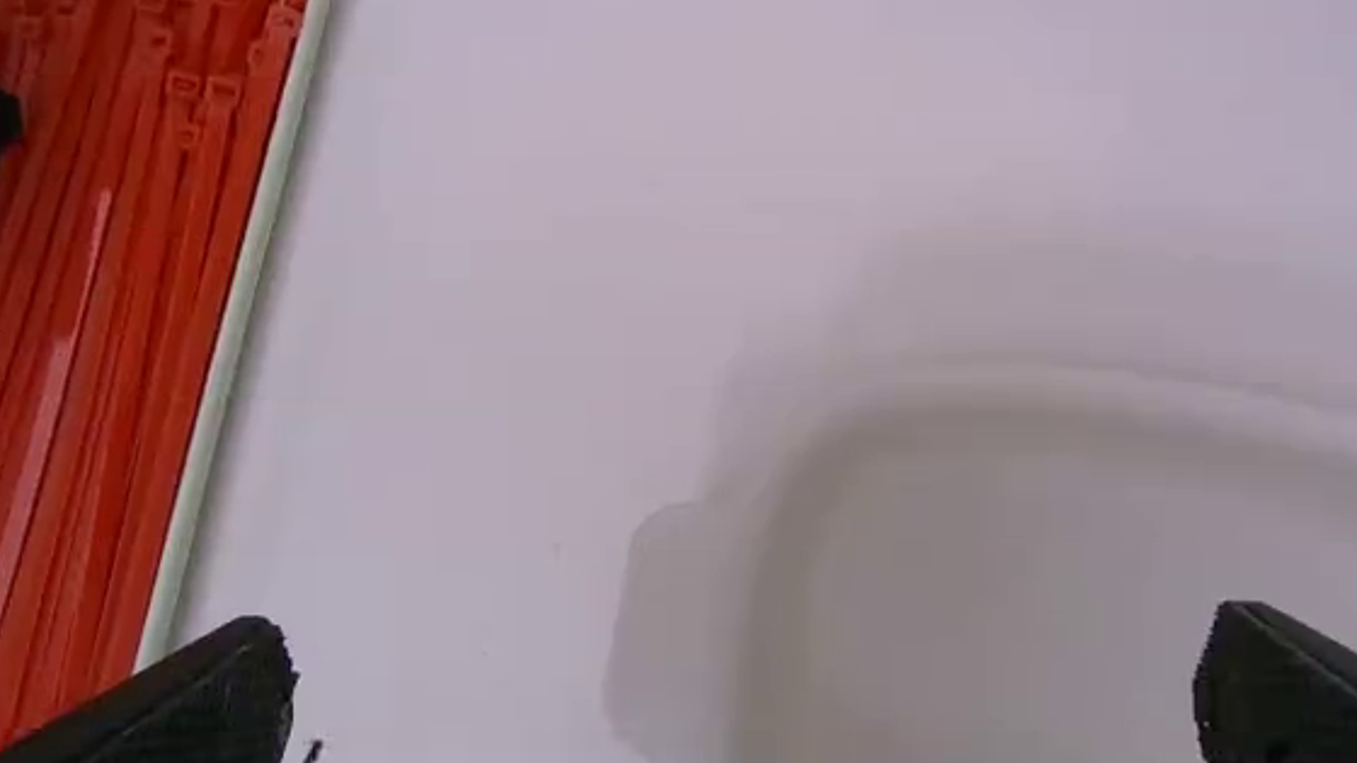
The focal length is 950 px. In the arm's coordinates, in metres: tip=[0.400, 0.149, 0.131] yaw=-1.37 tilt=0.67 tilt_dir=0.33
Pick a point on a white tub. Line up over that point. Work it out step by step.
White tub: pixel (1103, 454)
Going straight down, the gripper lands at: (817, 574)
Offset right in the picture ≈ 0.077 m
Offset up in the picture ≈ 0.030 m
Picture right, in the arm's axes = (cos(yaw), sin(yaw)) = (cos(-1.37), sin(-1.37)) = (0.199, -0.980)
Picture up, in the arm's axes = (-sin(yaw), cos(yaw)) = (0.980, 0.199)
Move = offset right × picture right + offset up × picture up = 0.077 × (0.199, -0.980) + 0.030 × (0.980, 0.199) = (0.045, -0.069) m
Goal = tip + move = (0.400, 0.149) + (0.045, -0.069) = (0.445, 0.080) m
Distance to move = √(0.045² + (-0.069)²) = 0.082 m
Lined up before the move (within 0.02 m)? 0.082 ≥ 0.02, so no
